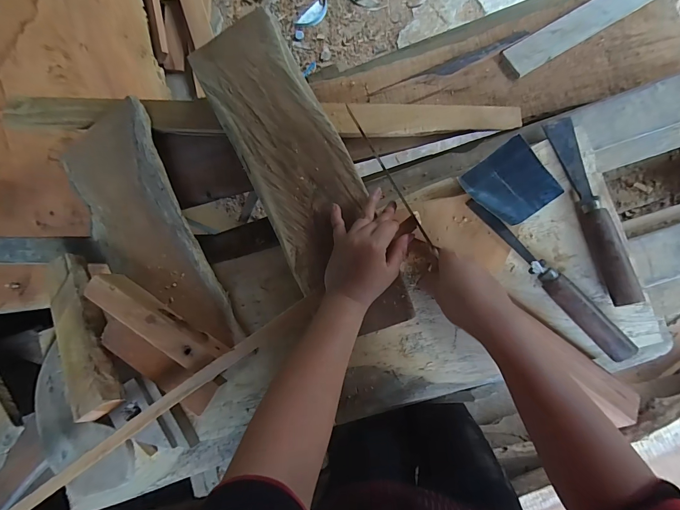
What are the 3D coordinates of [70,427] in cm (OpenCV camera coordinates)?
(-40.1, 25.8, 51.0)

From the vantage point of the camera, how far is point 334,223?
1.359 feet

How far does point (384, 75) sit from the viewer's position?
557 mm

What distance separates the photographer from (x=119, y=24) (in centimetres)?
114.1

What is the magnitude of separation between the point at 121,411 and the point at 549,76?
0.806 metres

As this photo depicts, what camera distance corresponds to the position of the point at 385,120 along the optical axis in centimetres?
51.4

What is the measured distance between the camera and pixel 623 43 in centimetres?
53.8

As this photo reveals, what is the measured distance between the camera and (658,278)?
1.465 ft

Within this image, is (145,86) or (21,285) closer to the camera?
(21,285)

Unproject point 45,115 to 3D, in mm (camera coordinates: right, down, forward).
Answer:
(-481, -227, 578)

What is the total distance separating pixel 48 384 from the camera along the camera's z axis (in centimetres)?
51.1

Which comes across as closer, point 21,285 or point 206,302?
point 206,302

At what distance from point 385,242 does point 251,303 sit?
0.236 meters

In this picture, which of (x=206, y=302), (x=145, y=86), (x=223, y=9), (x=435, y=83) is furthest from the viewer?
(x=223, y=9)

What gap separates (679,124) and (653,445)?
705 millimetres

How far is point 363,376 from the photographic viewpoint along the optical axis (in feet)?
1.513

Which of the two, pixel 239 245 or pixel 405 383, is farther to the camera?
pixel 239 245

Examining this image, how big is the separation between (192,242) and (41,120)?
34.2cm

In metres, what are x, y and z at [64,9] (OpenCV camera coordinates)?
(-0.755, -0.670, 0.980)

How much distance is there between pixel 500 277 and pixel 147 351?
0.481 metres

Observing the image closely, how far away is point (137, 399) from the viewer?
0.472m

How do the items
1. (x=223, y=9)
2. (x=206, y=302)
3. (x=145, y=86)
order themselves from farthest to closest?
(x=223, y=9), (x=145, y=86), (x=206, y=302)

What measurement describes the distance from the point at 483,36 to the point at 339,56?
88.4 cm
